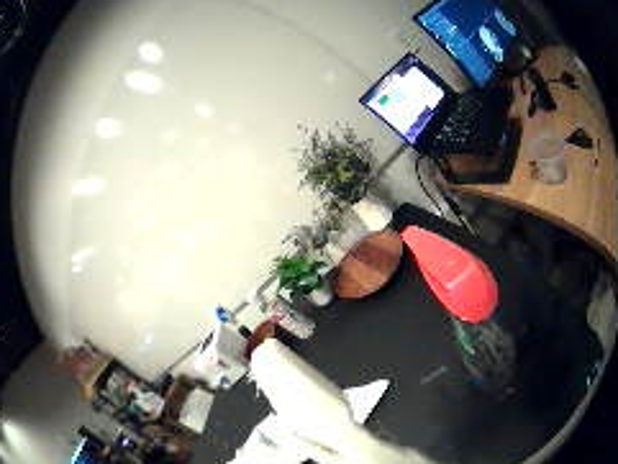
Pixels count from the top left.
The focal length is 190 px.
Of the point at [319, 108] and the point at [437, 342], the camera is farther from the point at [319, 108].
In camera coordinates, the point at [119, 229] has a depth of 79.7 cm.
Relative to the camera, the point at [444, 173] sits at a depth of 57.6 cm.
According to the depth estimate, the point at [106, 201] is 74.3 cm from the camera.
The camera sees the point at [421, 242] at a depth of 14.4 cm.
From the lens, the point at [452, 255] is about 11.2 cm away.
